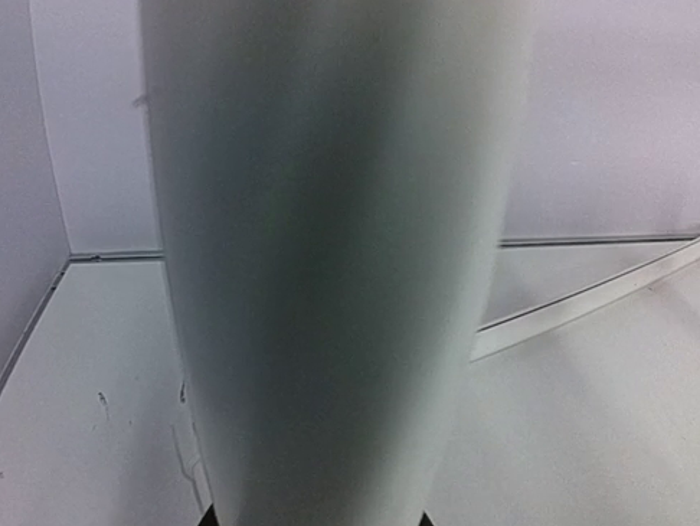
Input: Depth of pixel (x=128, y=275) from the viewer in cm? Just the number.
Output: 46.4
Input: Of pixel (x=586, y=18) and pixel (x=22, y=33), which one is farther from the camera?
Output: pixel (x=586, y=18)
Input: From the camera's point of view, which is nearer: pixel (x=651, y=146) or pixel (x=69, y=118)?
Output: pixel (x=69, y=118)
Input: Has pixel (x=680, y=267) got more than 20 cm of space between it and the camera?
Output: yep
Input: What is the depth value of pixel (x=84, y=218) in cm? Just the number.
Output: 49.6
Input: Judging from the image, how far is pixel (x=22, y=33) from pixel (x=680, y=267) in cm? Just the number.
Output: 78.1
